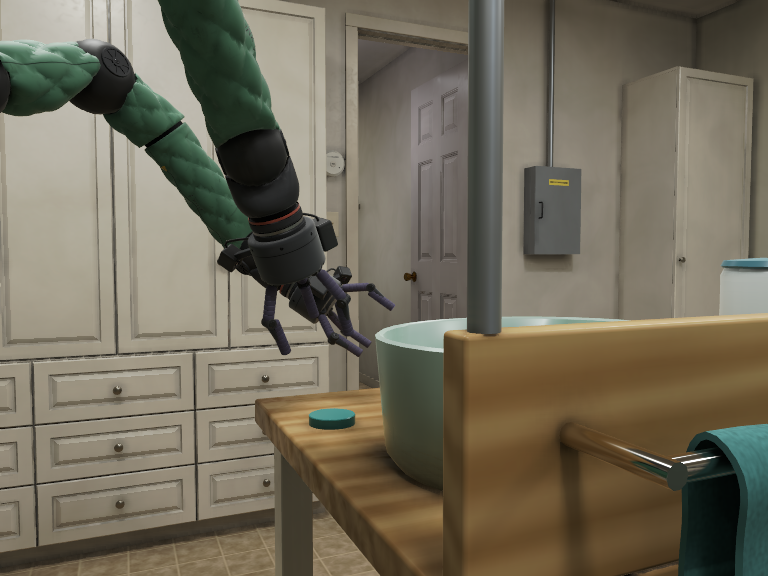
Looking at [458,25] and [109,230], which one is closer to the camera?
[109,230]

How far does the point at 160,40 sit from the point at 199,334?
3.491ft

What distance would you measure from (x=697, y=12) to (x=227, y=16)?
3922 millimetres

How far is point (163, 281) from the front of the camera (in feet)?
7.31

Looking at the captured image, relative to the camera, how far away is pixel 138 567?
83.39 inches

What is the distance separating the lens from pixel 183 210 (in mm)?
2243

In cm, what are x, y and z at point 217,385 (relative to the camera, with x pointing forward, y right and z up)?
(230.0, -62.3, -36.5)

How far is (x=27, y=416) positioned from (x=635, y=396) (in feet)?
7.08

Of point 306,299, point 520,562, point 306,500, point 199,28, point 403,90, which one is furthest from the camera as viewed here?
point 403,90

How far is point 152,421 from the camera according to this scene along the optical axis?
7.270 feet

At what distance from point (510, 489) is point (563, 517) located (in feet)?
0.16

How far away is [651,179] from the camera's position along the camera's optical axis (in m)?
3.35

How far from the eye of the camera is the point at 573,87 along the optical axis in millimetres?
3395

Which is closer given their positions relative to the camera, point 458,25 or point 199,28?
point 199,28

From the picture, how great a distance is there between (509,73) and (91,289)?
90.47 inches

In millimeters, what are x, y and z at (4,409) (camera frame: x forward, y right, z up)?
(2037, -1257, -402)

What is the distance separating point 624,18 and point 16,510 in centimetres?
375.9

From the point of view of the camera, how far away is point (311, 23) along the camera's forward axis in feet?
7.89

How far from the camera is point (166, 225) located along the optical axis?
7.293 feet

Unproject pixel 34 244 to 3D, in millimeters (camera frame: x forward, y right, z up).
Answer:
(2062, -1172, 146)

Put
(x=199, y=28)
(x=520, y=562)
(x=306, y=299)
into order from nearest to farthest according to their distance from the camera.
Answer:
(x=520, y=562), (x=199, y=28), (x=306, y=299)

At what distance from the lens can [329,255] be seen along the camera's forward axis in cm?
288.7

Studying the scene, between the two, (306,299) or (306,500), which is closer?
(306,299)
